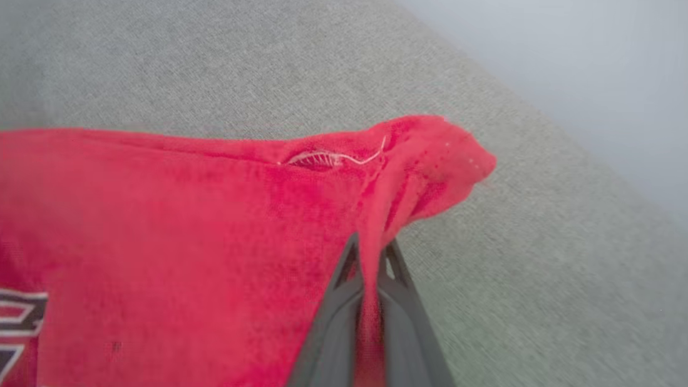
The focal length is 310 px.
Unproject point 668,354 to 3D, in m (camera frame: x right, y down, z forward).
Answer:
(0.169, 0.083, 0.138)

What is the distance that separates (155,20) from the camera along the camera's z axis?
0.992 ft

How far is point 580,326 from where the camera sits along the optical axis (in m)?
0.148

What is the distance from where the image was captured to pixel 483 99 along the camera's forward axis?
0.225m

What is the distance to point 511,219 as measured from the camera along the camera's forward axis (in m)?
0.179

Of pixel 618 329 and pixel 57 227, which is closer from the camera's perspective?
pixel 618 329

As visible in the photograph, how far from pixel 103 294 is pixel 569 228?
0.279 metres

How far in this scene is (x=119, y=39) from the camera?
0.292 metres

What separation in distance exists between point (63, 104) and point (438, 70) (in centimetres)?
30.9

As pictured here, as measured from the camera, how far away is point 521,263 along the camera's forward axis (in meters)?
0.166

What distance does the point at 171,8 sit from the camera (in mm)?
308

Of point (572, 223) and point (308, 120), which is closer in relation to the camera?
point (572, 223)

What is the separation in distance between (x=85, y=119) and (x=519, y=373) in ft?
1.137

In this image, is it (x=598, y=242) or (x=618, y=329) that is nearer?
(x=618, y=329)

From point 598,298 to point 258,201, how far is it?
0.666ft

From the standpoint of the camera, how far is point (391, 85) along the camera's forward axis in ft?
0.774

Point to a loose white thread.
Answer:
[338, 158]

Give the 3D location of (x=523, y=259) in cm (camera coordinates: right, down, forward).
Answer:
(10.2, 3.7, 16.7)
